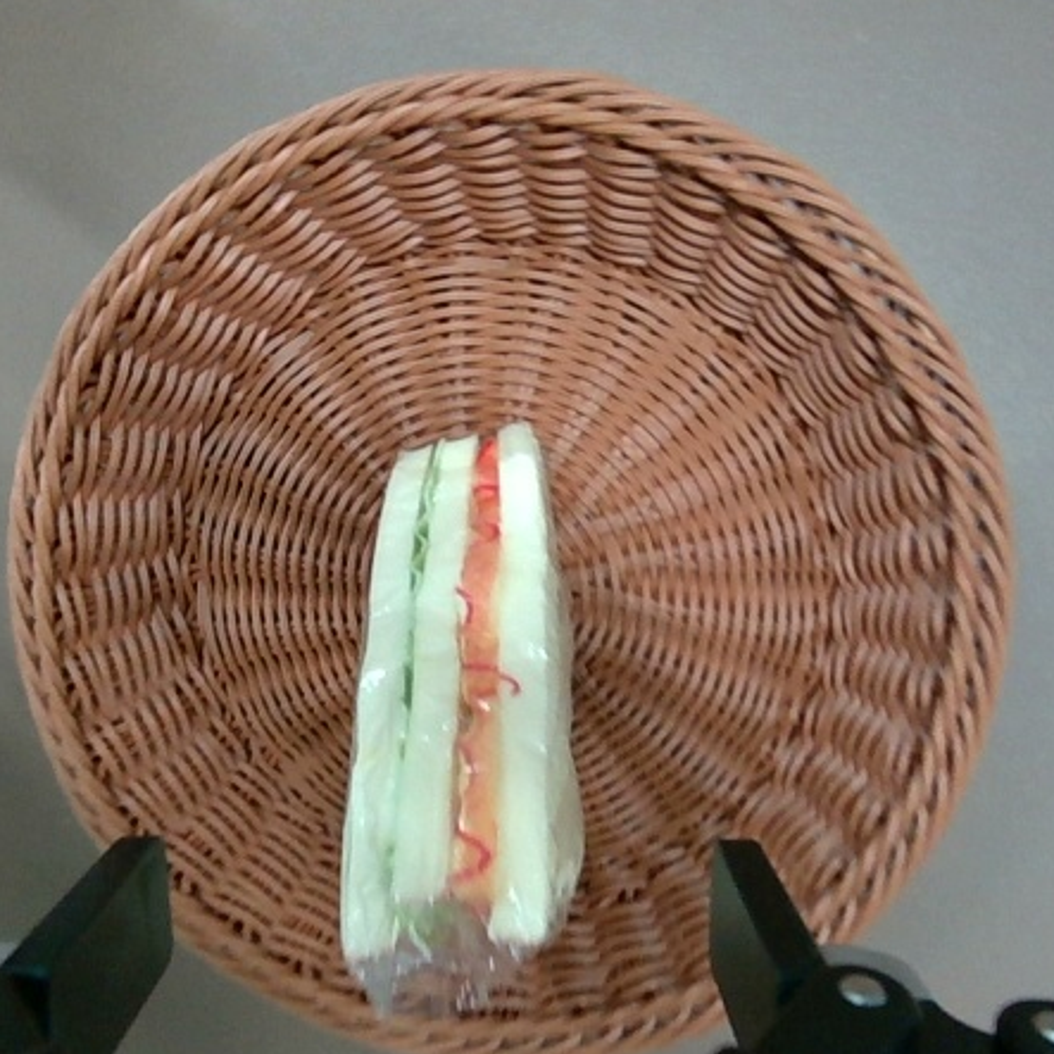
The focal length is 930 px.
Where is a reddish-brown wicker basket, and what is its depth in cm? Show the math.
Pixel: (431, 258)
Edges: (10, 567), (1007, 567)
Size in pixels = 1007 - 10 = 997 px
Real size ~ 29.0 cm
Depth = focal length * real size / size in pixels = 930 * 29.0 / 997 = 27.1 cm
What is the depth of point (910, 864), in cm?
26.1
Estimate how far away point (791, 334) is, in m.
0.272
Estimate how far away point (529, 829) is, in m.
0.216
